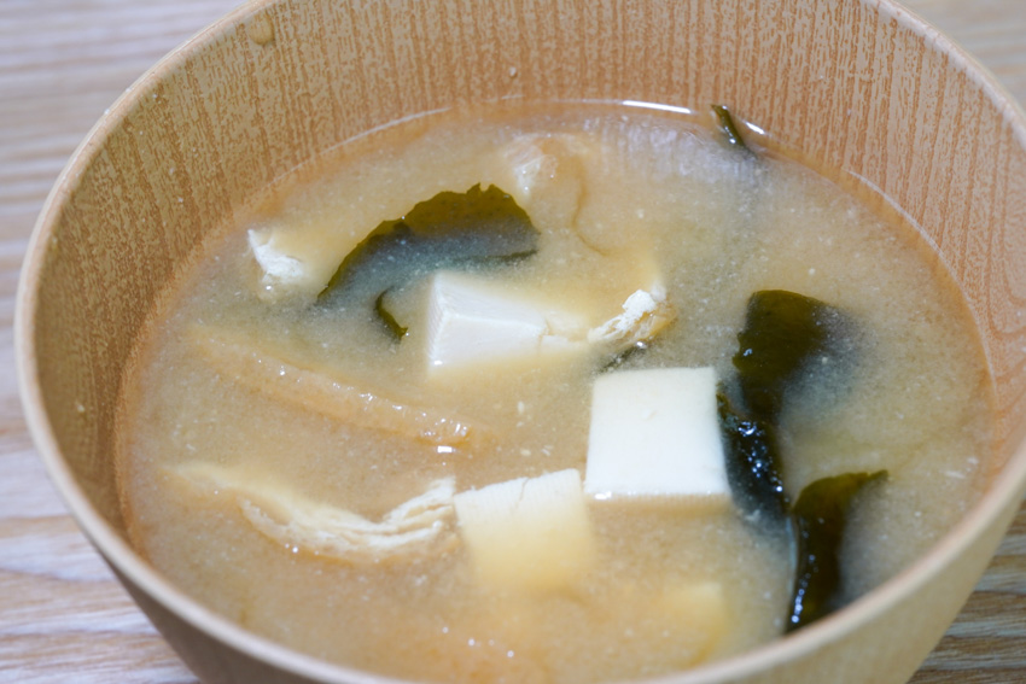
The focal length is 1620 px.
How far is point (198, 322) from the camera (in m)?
0.18
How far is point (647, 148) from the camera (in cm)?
20.1
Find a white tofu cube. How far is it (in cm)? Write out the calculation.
Location: (493, 325)
Opposite edges: (427, 316), (583, 335)
Span in the image = √((583 - 427)² + (335 - 316)²) = 157 px
Actual span ≈ 1.7 cm
Distance = focal length · actual span / span in the image = 1620 · 1.7 / 157 = 17.5 cm
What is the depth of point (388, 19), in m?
0.20
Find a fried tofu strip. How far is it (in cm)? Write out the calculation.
Location: (326, 391)
Opposite edges: (193, 343), (478, 444)
Span in the image = √((478 - 193)² + (444 - 343)²) = 302 px
Actual span ≈ 3.2 cm
Distance = focal length · actual span / span in the image = 1620 · 3.2 / 302 = 17.2 cm
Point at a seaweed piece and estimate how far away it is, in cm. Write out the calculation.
Location: (433, 243)
Opposite edges: (318, 298), (523, 211)
Span in the image = √((523 - 318)² + (298 - 211)²) = 223 px
Actual span ≈ 2.6 cm
Distance = focal length · actual span / span in the image = 1620 · 2.6 / 223 = 18.9 cm
